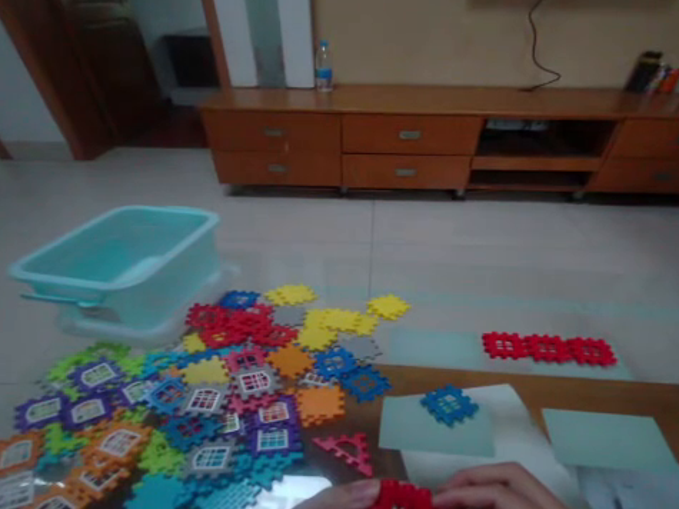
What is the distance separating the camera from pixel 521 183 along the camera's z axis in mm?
1868

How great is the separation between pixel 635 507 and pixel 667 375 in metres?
0.50

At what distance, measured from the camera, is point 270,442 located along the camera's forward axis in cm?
43.8

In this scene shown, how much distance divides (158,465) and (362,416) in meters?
0.21

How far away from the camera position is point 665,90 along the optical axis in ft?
6.10

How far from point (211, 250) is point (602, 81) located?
78.00 inches

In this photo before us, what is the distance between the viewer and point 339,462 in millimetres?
428

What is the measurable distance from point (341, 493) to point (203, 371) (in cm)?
32.0

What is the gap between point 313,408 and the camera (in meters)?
0.48

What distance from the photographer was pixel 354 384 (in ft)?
1.68

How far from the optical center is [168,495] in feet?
1.29

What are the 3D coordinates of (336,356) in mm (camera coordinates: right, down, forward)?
(-3, 172, 553)

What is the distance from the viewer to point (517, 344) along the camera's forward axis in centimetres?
57.2

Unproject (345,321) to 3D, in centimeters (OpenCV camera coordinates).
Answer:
(1.0, 12.7, 62.2)

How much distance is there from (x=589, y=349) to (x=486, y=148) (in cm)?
143.6

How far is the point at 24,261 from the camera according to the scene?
1.857 ft

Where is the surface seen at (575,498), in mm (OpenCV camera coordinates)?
(315, 429, 540)

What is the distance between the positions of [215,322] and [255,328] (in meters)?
0.06
